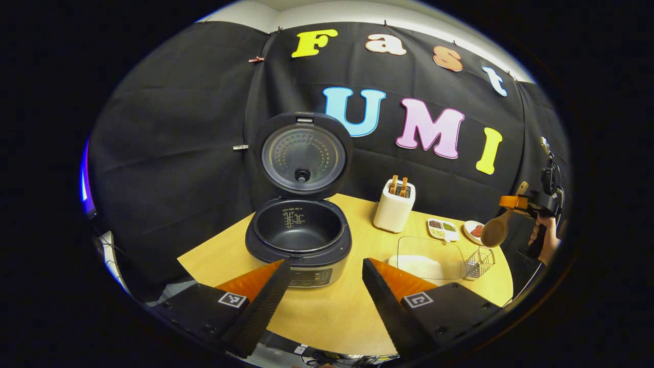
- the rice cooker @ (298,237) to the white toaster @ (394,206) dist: 34.2 cm
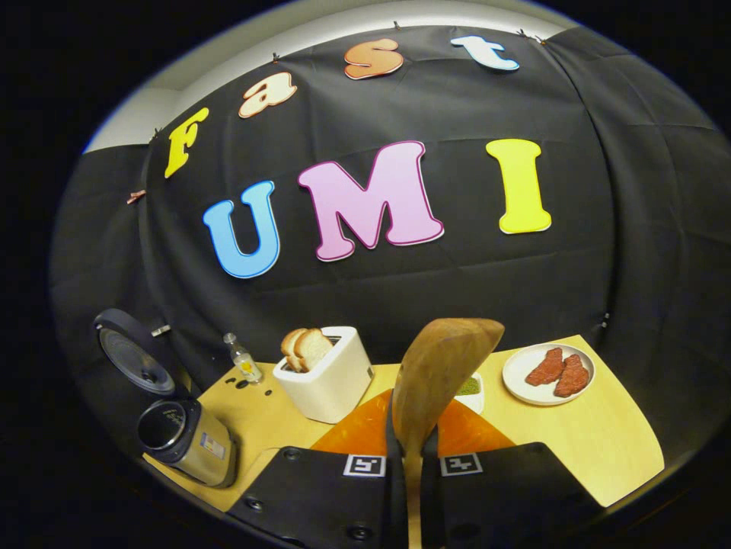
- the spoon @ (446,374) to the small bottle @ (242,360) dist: 71.9 cm
